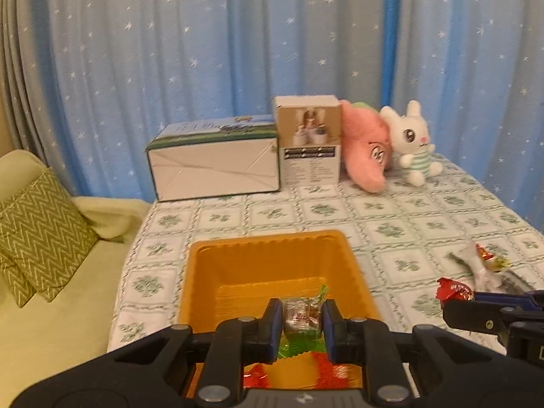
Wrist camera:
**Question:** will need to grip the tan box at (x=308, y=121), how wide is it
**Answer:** 13.2cm

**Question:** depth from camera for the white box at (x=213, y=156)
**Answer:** 58.7cm

